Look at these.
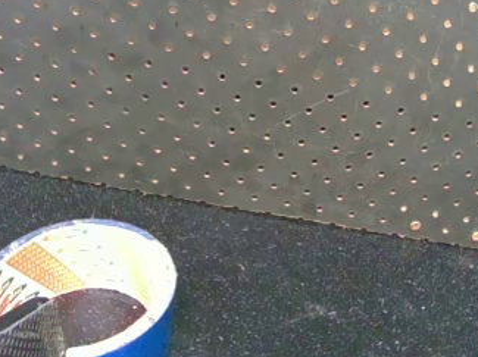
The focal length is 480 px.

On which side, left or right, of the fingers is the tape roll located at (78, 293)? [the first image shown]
left
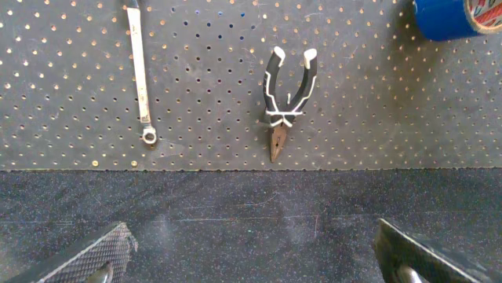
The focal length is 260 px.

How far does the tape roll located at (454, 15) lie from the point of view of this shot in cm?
26.5
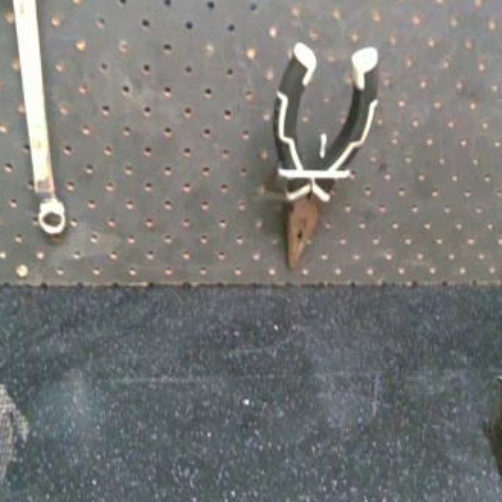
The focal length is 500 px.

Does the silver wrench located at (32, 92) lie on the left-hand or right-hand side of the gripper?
left
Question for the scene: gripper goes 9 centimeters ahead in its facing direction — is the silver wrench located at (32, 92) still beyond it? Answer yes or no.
Yes.
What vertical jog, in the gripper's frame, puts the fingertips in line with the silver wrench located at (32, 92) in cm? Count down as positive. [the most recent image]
-1.5
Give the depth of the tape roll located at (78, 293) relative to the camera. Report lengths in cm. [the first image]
26.2
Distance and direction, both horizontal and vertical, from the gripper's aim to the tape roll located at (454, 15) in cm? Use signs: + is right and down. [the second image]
(+20.5, -7.4)
